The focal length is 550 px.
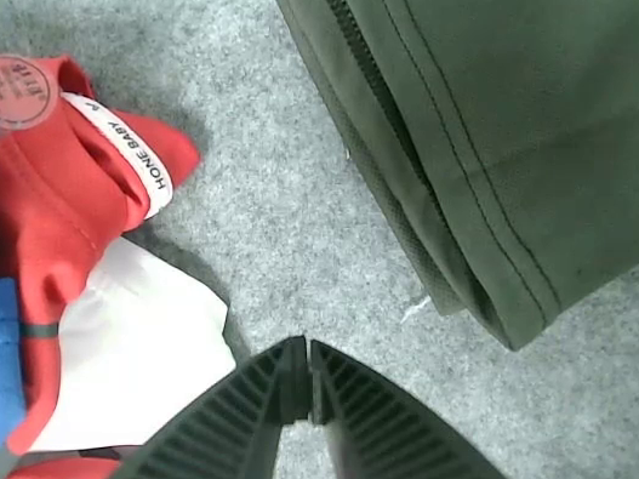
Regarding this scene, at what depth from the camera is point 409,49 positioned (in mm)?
183

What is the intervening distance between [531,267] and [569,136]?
45mm

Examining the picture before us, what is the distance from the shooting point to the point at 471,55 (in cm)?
18.1

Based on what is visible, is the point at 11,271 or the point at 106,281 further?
the point at 106,281

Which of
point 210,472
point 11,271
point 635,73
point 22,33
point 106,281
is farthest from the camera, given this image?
point 22,33

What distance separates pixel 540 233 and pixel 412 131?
0.053 metres

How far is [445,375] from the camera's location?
20.1 centimetres

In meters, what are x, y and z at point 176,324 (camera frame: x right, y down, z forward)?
(-0.051, 0.031, 0.198)

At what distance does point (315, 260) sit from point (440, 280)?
4.8 centimetres

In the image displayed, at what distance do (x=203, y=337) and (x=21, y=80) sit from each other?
10.3cm

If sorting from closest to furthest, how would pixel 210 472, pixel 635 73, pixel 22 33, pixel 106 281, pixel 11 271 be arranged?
1. pixel 210 472
2. pixel 11 271
3. pixel 635 73
4. pixel 106 281
5. pixel 22 33

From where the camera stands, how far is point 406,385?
204mm

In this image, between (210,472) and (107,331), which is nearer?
(210,472)

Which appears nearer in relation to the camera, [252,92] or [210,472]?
[210,472]

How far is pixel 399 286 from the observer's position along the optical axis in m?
0.201

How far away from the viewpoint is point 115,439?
0.194m

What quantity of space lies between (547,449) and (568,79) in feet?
0.430

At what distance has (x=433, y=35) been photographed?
7.18 inches

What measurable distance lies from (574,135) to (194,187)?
0.134 m

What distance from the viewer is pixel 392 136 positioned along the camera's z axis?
0.185 m

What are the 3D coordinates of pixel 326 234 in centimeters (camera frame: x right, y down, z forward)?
(0.3, -0.2, 20.3)

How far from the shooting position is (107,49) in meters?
0.208

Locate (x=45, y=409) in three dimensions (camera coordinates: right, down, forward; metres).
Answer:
(-0.077, 0.048, 0.156)
